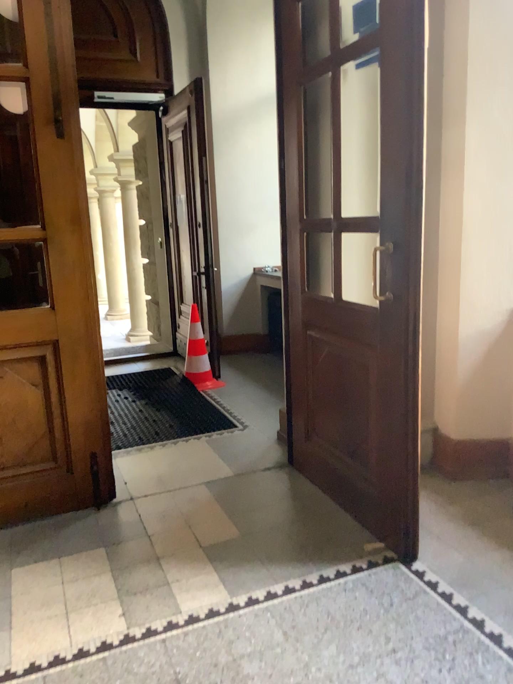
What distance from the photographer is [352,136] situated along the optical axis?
292cm

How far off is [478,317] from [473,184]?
685 mm

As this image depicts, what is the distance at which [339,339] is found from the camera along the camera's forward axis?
2.76 metres

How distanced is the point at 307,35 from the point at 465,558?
2628mm

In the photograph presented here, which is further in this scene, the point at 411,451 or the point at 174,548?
the point at 174,548

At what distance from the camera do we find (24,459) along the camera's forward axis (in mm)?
2807

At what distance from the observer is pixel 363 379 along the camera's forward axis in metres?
2.56

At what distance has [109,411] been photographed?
4457 millimetres

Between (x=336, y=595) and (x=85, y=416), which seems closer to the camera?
(x=336, y=595)

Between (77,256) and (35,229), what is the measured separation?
8.9 inches

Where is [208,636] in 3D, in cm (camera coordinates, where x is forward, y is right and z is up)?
(201, -17, -107)

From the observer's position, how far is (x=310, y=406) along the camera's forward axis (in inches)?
124

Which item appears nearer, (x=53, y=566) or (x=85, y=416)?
(x=53, y=566)

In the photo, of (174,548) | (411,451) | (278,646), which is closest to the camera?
(278,646)

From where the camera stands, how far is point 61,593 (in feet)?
7.46

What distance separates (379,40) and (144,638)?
2.34 m

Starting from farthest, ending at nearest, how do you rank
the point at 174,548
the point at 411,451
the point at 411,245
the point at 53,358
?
1. the point at 53,358
2. the point at 174,548
3. the point at 411,451
4. the point at 411,245

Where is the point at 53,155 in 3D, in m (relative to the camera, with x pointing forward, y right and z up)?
(2.60, -0.93, 0.82)

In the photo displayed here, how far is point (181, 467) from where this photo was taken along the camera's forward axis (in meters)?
3.43

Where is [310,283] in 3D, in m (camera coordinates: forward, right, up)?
(3.05, 0.29, 0.28)

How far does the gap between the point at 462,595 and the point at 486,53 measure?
8.08ft

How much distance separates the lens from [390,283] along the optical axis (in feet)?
7.51

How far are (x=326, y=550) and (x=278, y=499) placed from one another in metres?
0.53
